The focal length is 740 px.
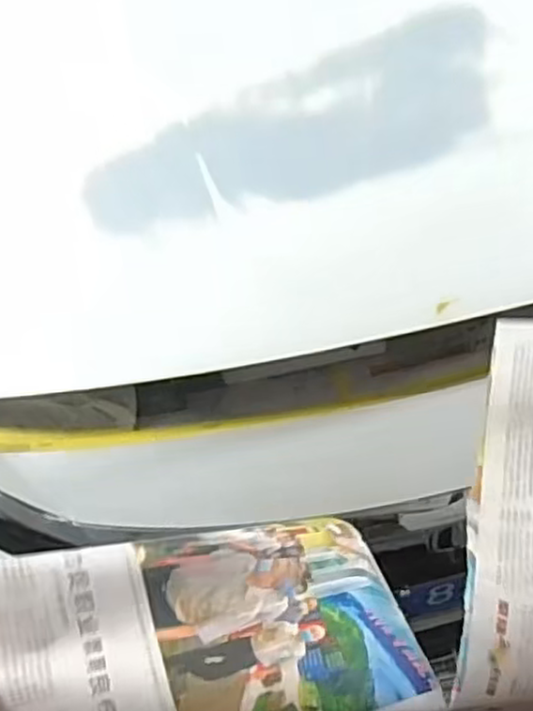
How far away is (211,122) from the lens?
35.92 inches

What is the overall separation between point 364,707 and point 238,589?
10.1 cm

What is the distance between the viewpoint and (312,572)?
1.378 ft

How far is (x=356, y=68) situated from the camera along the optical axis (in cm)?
94.4

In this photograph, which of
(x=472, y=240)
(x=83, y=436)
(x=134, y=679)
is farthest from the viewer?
(x=83, y=436)

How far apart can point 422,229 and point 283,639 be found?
577mm

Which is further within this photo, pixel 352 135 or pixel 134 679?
pixel 352 135

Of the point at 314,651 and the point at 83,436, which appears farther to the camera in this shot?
the point at 83,436

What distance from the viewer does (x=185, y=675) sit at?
1.186 ft

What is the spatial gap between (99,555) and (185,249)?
0.50 metres

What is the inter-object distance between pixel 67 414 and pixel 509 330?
0.60 meters

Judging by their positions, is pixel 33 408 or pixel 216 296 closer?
pixel 216 296

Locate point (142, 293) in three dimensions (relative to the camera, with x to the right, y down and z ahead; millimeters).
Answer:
(-127, -55, 869)

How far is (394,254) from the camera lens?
85.3 cm

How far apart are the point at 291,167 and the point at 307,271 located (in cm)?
11.1

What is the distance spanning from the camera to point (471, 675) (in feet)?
1.13

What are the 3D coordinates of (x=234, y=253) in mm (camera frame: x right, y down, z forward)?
(-28, -97, 859)

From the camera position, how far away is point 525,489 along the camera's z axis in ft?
1.33

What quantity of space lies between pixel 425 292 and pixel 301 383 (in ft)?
0.61

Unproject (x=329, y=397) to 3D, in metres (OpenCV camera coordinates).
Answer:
(0.081, 0.056, 0.932)

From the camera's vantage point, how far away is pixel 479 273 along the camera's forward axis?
0.84 m

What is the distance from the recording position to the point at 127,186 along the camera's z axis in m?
0.88

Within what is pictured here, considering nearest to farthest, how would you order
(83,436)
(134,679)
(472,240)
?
(134,679) → (472,240) → (83,436)
